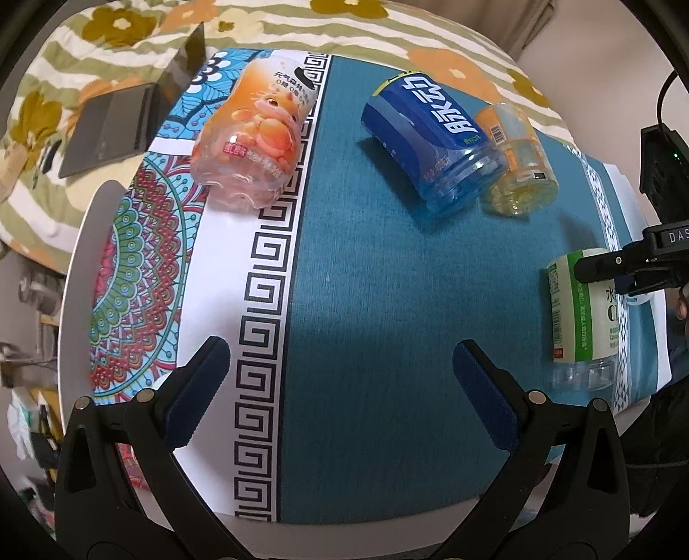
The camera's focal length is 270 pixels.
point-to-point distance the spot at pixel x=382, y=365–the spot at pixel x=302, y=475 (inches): 3.3
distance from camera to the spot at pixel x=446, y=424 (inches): 5.5
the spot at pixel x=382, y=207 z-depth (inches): 6.8
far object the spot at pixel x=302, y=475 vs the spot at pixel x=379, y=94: spot at pixel x=379, y=94
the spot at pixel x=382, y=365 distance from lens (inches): 5.7
